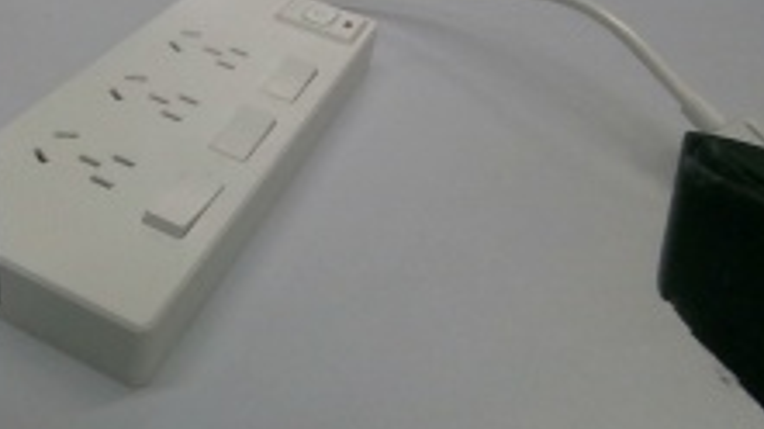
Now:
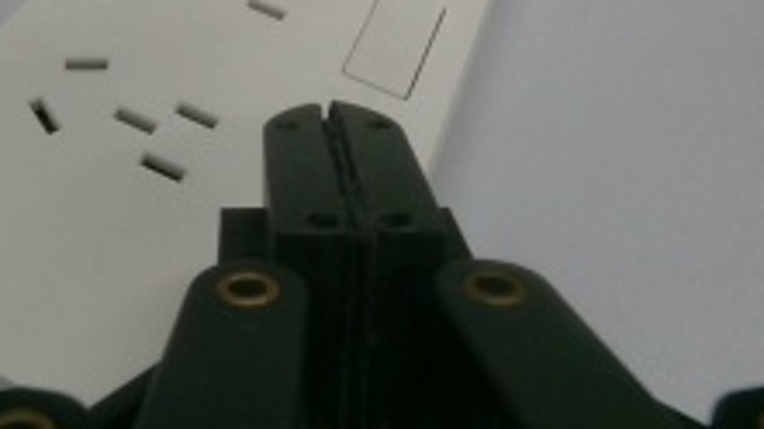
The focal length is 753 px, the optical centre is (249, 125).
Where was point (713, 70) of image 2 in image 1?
[465, 177]
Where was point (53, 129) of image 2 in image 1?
[44, 162]
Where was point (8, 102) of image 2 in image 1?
[21, 148]
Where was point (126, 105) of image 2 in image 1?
[85, 154]
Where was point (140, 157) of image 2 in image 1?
[89, 177]
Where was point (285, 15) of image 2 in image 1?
[181, 119]
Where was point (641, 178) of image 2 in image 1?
[403, 228]
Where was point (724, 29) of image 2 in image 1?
[477, 155]
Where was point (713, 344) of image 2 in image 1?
[429, 311]
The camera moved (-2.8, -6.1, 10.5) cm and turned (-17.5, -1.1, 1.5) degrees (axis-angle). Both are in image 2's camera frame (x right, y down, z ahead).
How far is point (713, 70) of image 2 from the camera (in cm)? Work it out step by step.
In image 1: (465, 177)
Lens distortion: small
With the camera's turn undone = (465, 177) rotated by (17.5, 1.1, -1.5) degrees = (485, -63)
Shift in x = 485 - 713 = -228 px
Pixels from centre = 485 - 249 = 236 px
Depth = (focal length * move right - pixels from centre * move ahead) / shift = (753 * (-2.8) - 236 * 10.5) / (-228) = (-2108.4 - 2478) / (-228) = -4586.4 / (-228) = 20.1 cm
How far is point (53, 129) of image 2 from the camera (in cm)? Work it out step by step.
In image 1: (44, 162)
Lens distortion: small
With the camera's turn undone = (44, 162) rotated by (17.5, 1.1, -1.5) degrees = (51, -66)
Shift in y = -66 - 129 = -195 px
Pixels from centre = -66 - 125 = -191 px
Depth = (focal length * move down - pixels from centre * move ahead) / shift = (753 * (-6.1) - (-191) * 10.5) / (-195) = (-4593.3 - (-2005.5)) / (-195) = -2587.8 / (-195) = 13.3 cm
